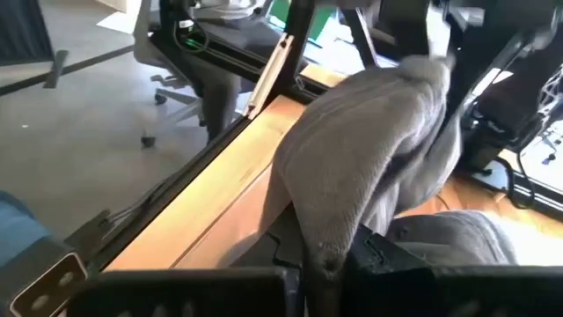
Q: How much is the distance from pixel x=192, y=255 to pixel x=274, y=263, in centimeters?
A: 23.9 cm
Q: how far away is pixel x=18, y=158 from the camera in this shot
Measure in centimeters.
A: 120.4 cm
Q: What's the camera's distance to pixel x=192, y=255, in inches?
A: 10.6 in
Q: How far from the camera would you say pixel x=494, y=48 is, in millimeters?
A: 127 mm
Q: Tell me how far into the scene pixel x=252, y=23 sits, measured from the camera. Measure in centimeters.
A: 125.0 cm
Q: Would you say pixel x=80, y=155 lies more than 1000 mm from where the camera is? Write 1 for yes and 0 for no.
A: 1
